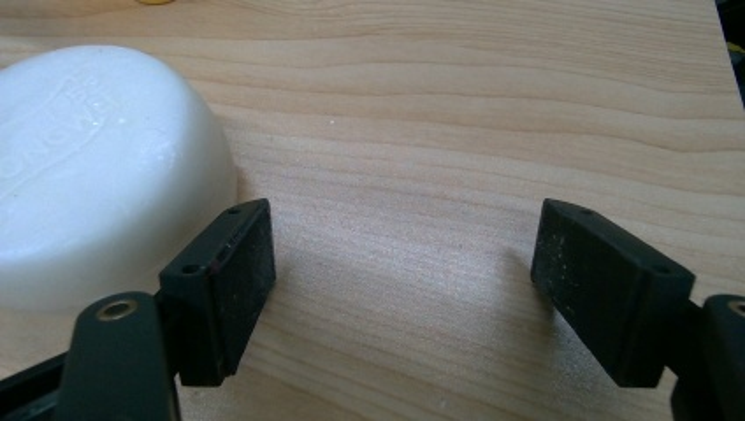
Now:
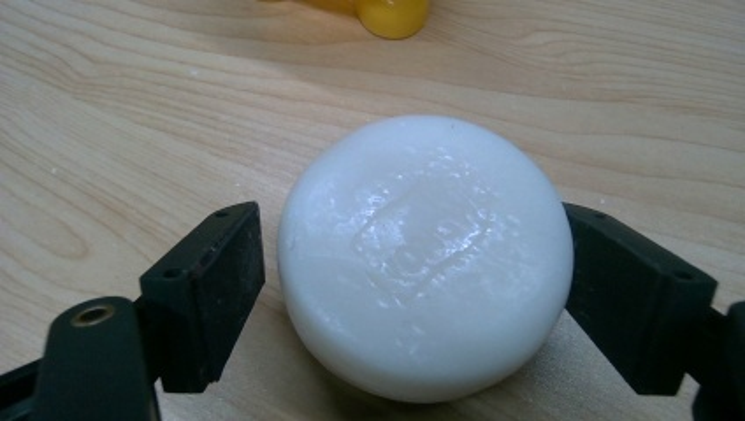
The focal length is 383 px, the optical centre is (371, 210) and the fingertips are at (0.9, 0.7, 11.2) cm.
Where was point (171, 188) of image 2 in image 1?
out of view
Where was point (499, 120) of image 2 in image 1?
[248, 64]
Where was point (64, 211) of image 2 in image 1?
out of view
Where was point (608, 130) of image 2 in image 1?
[349, 60]
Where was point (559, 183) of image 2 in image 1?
[294, 111]
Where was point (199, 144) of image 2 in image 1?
out of view
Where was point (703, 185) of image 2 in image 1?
[428, 96]
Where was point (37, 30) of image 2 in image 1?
out of view
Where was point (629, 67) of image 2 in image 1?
[380, 5]
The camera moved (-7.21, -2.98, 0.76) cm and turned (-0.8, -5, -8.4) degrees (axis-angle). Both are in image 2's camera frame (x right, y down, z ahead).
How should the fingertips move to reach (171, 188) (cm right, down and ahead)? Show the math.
Same point in image 1: out of view, so can't triangulate
Estimated depth ≈ 12.8 cm
Right of the camera = (x - centre x) · depth / focal length = (171 - 371) · 12.8 / 383 = -6.7 cm
Down from the camera = (y - centre y) · depth / focal length = (188 - 210) · 12.8 / 383 = -0.7 cm
From the fingertips = (right, down, depth) - fingertips = (-6.7, -0.7, 12.8) - (0.9, 0.7, 11.2) = (-7.6, -1.4, 1.6) cm
Between the fingers? no
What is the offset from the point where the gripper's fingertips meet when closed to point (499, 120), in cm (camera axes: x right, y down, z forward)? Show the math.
Same point in image 1: (248, 64)
Lens distortion: small
Corrected for the turn = (248, 64) rotated by (0.8, 5, 8.4) degrees = (306, 47)
Disparity in x = 306 - 499 = -193 px
Pixels from centre = 306 - 371 = -65 px
Depth = (focal length · move right - pixels from centre · move ahead) / disparity = (383 · (-7.21) - (-65) · 0.76) / (-193) = (-2761.43 - (-49.4)) / (-193) = -2712.03 / (-193) = 14.1 cm
Right of the camera = (x - centre x) · depth / focal length = (499 - 371) · 14.1 / 383 = 4.7 cm
Down from the camera = (y - centre y) · depth / focal length = (120 - 210) · 14.1 / 383 = -3.3 cm
From the fingertips = (right, down, depth) - fingertips = (4.7, -3.3, 14.1) - (0.9, 0.7, 11.2) = (3.8, -4.0, 2.9) cm
Between the fingers? no
